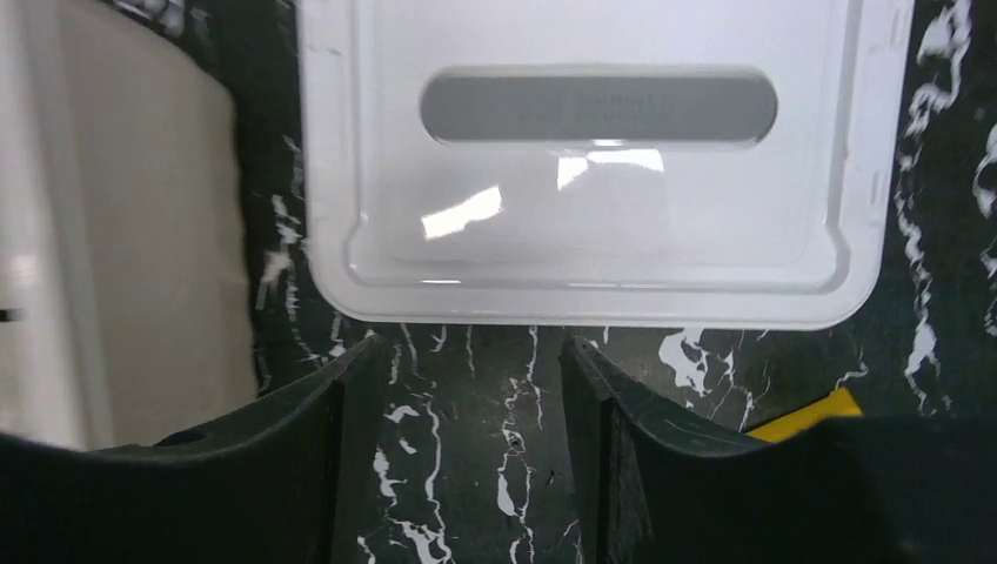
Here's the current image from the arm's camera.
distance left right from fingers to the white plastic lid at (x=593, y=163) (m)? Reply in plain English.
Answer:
Laterally, the white plastic lid at (x=593, y=163) lies away from the gripper tips by 0.06 m to the right.
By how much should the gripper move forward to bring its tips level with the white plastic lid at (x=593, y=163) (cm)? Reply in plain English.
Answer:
The forward offset of the white plastic lid at (x=593, y=163) from the gripper's fingertips along the gripper's axis is 13 cm.
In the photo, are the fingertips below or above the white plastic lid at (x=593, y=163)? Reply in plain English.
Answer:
The fingertips appear below the white plastic lid at (x=593, y=163) in the photo.
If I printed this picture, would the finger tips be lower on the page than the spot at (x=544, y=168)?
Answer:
Yes.
